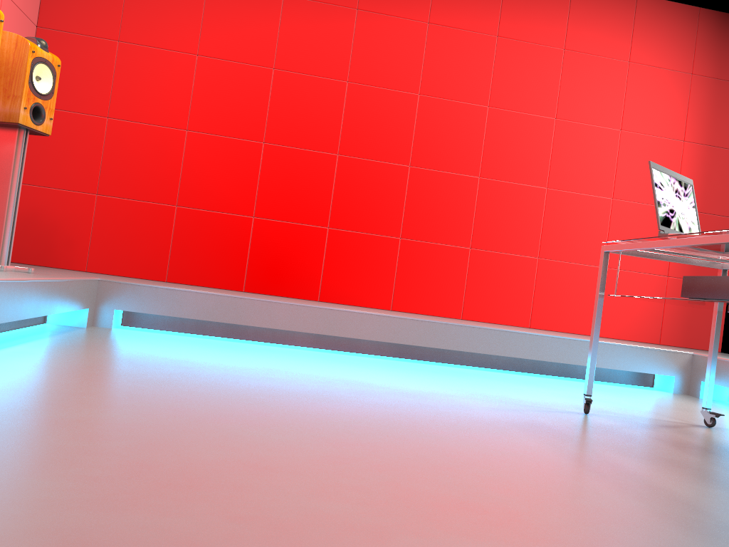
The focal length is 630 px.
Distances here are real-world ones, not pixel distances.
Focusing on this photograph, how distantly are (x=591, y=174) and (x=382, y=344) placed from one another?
6.76 ft

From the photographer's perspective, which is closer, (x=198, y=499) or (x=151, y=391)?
(x=198, y=499)

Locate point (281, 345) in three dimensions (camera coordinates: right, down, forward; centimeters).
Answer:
(-46, 41, 354)

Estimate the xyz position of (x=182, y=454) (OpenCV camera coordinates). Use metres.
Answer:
(-0.37, 0.37, 1.28)

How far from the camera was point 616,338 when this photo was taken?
454cm

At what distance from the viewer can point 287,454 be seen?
137 cm

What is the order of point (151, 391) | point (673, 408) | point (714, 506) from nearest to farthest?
1. point (714, 506)
2. point (151, 391)
3. point (673, 408)

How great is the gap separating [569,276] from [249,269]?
88.2 inches

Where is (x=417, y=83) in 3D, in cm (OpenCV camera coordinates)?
(36, -131, 434)

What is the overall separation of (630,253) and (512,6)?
103 inches

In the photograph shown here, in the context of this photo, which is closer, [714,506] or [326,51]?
[714,506]

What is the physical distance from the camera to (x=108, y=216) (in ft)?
13.3

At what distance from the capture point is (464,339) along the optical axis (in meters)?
3.56

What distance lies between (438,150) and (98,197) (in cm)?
226

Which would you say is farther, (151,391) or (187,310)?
(187,310)

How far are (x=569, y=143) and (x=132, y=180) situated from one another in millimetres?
3005

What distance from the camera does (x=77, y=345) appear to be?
2567 millimetres

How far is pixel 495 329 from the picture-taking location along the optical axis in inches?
141

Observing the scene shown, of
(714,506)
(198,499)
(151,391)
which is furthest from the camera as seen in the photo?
(151,391)

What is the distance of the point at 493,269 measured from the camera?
4.41 m

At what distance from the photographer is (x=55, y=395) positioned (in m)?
1.64

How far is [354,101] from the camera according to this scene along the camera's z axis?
14.0 ft

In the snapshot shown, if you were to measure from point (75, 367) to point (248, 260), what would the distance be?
2.16 metres
